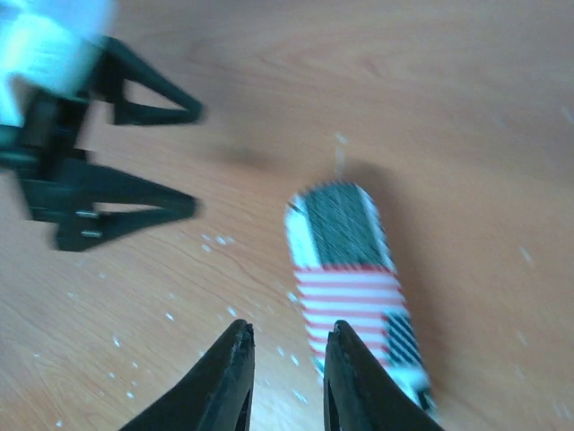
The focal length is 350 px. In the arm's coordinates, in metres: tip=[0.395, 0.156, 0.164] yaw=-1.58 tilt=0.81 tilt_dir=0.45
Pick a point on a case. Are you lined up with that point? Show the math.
Case: at (348, 269)
Going straight down, the gripper lands at: (379, 313)
Offset right in the picture ≈ -0.016 m
Offset up in the picture ≈ 0.024 m
Picture right, in the arm's axes = (cos(yaw), sin(yaw)) = (cos(-1.58), sin(-1.58)) = (-0.009, -1.000)
Picture up, in the arm's axes = (-sin(yaw), cos(yaw)) = (1.000, -0.009)
Move = offset right · picture right + offset up · picture up = -0.016 · (-0.009, -1.000) + 0.024 · (1.000, -0.009) = (0.024, 0.016) m
New position = tip + move = (0.395, 0.156) + (0.024, 0.016) = (0.419, 0.172) m
Distance to move = √(0.024² + 0.016²) = 0.029 m
Lined up (within 0.02 m)? 0.029 ≥ 0.02, so no
